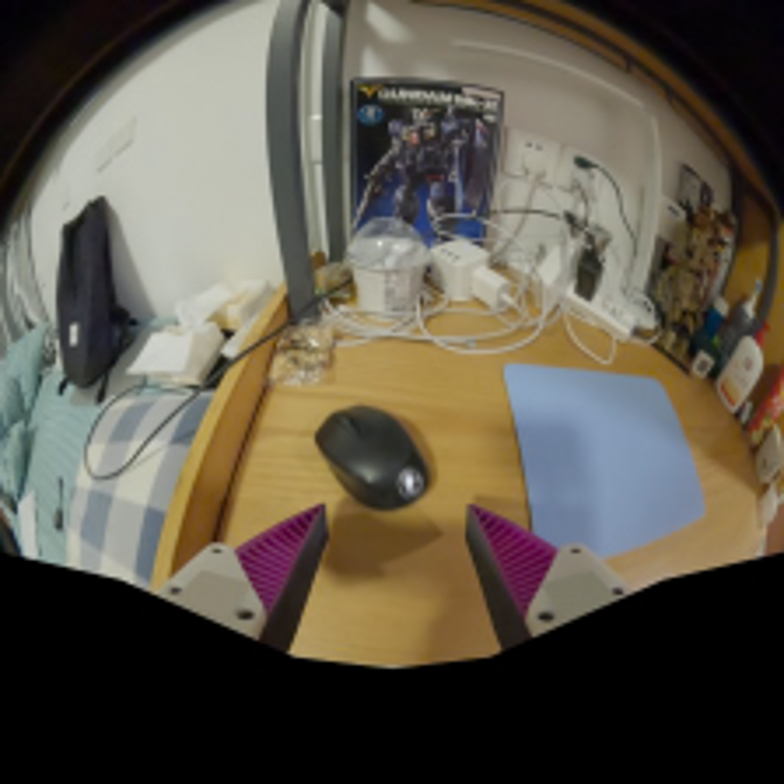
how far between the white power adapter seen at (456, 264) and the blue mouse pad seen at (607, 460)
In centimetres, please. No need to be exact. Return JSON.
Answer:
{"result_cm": 28}
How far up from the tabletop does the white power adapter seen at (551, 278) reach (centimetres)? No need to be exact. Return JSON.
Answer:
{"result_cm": 9}
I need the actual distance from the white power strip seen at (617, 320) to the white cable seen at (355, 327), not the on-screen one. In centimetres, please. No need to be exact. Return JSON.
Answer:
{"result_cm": 37}
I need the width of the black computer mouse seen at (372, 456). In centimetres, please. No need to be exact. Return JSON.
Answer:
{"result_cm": 6}
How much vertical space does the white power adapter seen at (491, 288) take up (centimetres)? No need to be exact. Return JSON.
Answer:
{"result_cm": 5}
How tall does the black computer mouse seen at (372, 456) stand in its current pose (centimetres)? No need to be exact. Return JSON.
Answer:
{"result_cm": 4}
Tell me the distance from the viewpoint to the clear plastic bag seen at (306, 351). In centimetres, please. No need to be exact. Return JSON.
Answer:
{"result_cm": 30}
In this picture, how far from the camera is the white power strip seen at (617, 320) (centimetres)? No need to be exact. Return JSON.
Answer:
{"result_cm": 34}
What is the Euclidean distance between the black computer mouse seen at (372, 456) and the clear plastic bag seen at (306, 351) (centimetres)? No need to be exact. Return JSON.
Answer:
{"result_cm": 15}
